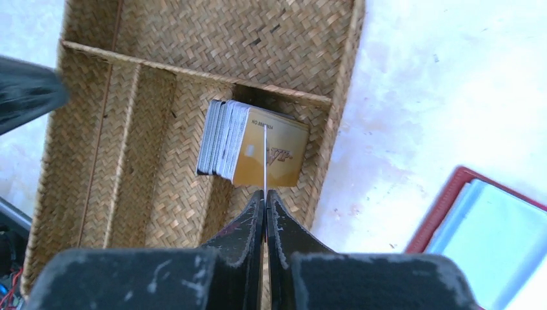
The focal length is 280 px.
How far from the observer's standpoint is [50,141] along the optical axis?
25.9cm

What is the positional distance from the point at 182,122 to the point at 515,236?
320mm

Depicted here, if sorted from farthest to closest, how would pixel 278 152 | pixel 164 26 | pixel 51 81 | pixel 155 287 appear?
pixel 164 26
pixel 278 152
pixel 51 81
pixel 155 287

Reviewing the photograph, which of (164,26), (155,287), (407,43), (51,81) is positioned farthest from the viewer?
(164,26)

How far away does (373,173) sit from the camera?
259mm

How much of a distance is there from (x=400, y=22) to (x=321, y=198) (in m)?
0.17

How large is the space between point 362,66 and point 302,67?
5.5cm

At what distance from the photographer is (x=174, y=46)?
29.2 centimetres

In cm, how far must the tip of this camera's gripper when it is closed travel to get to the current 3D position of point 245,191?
13.9

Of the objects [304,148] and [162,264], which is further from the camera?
[304,148]

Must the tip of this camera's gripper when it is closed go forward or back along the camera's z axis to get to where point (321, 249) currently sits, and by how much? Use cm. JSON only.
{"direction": "back", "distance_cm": 7.1}

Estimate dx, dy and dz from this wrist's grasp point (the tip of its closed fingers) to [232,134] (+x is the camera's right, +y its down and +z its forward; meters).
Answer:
(-0.026, -0.037, 0.054)

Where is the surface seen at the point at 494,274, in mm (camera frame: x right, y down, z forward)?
(187, 99, 234)

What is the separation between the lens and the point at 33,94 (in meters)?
0.08

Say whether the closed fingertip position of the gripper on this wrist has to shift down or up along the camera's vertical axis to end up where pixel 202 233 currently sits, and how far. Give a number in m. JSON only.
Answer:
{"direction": "down", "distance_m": 0.044}

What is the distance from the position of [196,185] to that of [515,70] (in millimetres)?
309

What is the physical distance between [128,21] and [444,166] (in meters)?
0.35

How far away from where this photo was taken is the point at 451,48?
24.0cm

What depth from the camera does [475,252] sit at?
234 mm

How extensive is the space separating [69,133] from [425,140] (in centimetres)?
34.1

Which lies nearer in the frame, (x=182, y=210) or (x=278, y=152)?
(x=278, y=152)

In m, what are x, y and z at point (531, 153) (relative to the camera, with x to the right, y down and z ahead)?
(0.217, -0.003, 0.232)

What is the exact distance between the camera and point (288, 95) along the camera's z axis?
21.6 cm

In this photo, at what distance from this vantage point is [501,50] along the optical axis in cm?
23.3

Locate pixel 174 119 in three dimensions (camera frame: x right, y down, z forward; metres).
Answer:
(-0.105, -0.040, 0.294)

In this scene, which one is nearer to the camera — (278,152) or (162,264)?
(162,264)

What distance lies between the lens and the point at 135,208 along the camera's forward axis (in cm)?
27.6
